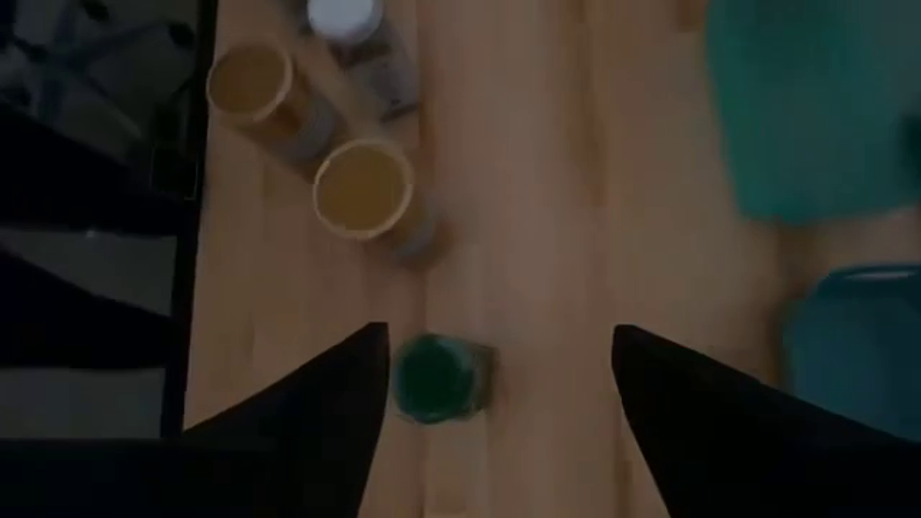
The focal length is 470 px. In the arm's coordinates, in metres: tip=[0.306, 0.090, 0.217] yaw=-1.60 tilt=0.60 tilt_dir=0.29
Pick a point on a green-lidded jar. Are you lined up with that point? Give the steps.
Green-lidded jar: at (442, 366)
Going straight down, the gripper lands at: (549, 353)
Error right in the picture ≈ -0.048 m
Error up in the picture ≈ -0.008 m
Picture right, in the arm's axes = (cos(yaw), sin(yaw)) = (cos(-1.60), sin(-1.60)) = (-0.029, -1.000)
Picture up, in the arm's axes = (-sin(yaw), cos(yaw)) = (1.000, -0.029)
Move = error right × picture right + error up × picture up = -0.048 × (-0.029, -1.000) + (-0.008) × (1.000, -0.029) = (-0.007, 0.048) m
Target = tip + move = (0.306, 0.090) + (-0.007, 0.048) = (0.299, 0.138) m
Distance to move = √((-0.007)² + 0.048²) = 0.049 m
Lined up (within 0.02 m)? 0.049 ≥ 0.02, so no
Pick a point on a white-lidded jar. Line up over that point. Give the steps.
White-lidded jar: at (350, 23)
Going straight down, the gripper lands at: (549, 353)
Error right in the picture ≈ -0.107 m
Error up in the picture ≈ 0.190 m
Picture right, in the arm's axes = (cos(yaw), sin(yaw)) = (cos(-1.60), sin(-1.60)) = (-0.029, -1.000)
Picture up, in the arm's axes = (-sin(yaw), cos(yaw)) = (1.000, -0.029)
Move = error right × picture right + error up × picture up = -0.107 × (-0.029, -1.000) + 0.190 × (1.000, -0.029) = (0.193, 0.101) m
Target = tip + move = (0.306, 0.090) + (0.193, 0.101) = (0.499, 0.191) m
Distance to move = √(0.193² + 0.101²) = 0.218 m
Lined up to begin with (within 0.02 m)? 0.218 ≥ 0.02, so no
